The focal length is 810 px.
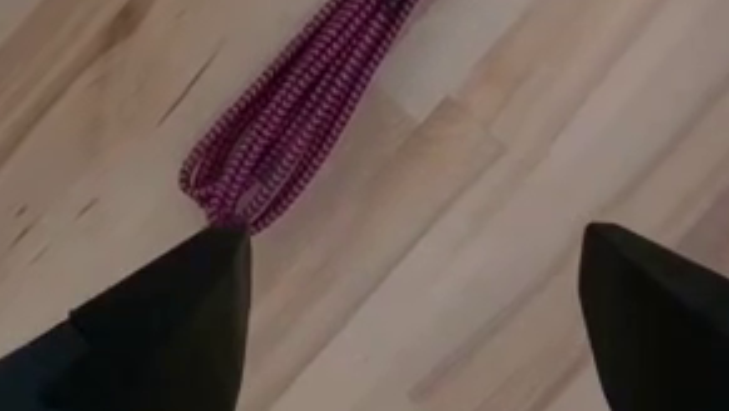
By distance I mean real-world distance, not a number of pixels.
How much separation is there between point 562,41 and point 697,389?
7.65 inches

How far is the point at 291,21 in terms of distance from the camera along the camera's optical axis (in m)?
0.248

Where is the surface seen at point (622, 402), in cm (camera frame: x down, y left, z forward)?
(2.3, -3.0, 9.8)

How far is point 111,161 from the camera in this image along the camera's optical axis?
25.1 centimetres

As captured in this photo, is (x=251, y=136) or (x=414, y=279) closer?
(x=251, y=136)

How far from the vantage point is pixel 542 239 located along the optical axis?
27.0 cm

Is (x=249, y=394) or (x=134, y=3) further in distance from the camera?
(x=249, y=394)

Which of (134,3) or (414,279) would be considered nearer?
(134,3)

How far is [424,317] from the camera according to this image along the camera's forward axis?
10.65 inches

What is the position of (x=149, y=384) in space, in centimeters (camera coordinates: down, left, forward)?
(1.4, 1.8, 6.8)

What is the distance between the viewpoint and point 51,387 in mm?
64

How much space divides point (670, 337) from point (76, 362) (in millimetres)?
57

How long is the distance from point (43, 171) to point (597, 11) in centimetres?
18.2

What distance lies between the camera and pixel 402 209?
263 millimetres

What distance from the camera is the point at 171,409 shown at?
74 mm

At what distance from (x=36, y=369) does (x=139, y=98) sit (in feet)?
0.631

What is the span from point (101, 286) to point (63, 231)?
0.021 meters

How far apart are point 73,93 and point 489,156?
13.2 cm

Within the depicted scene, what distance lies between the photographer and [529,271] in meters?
0.272

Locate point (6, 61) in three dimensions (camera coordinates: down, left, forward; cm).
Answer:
(-4.4, 10.9, 24.2)

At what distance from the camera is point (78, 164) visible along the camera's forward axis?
250 millimetres
